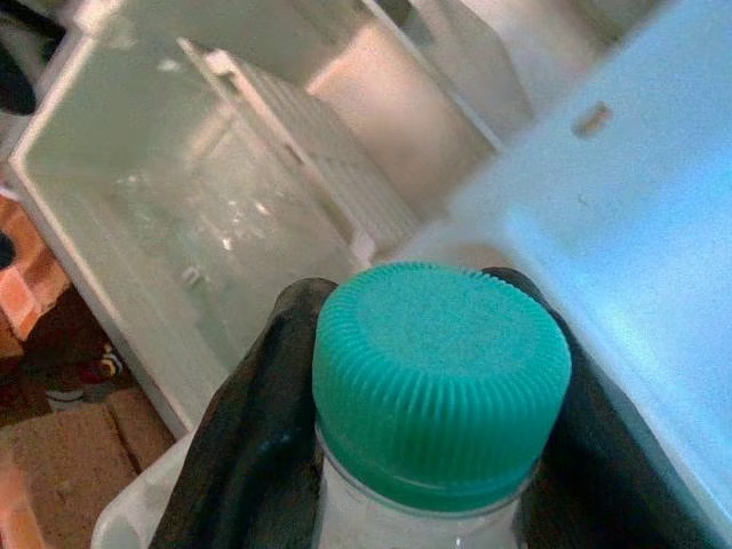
Looking at this photo, what's the depth of the spot at (389, 523)?
Answer: 6.0cm
Compare the depth of the ribbed cap at (440, 372) and the spot at (225, 65). Which is farther?
Answer: the spot at (225, 65)
what depth is the spot at (227, 228) at
Answer: 54.3cm
